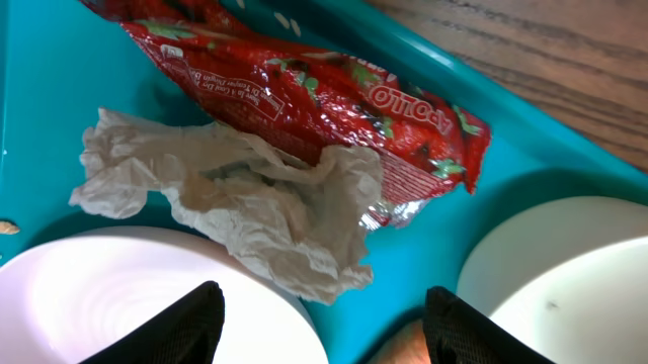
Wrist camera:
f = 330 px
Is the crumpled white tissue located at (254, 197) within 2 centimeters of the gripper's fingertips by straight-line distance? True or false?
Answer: false
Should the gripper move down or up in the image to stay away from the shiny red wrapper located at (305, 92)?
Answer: down
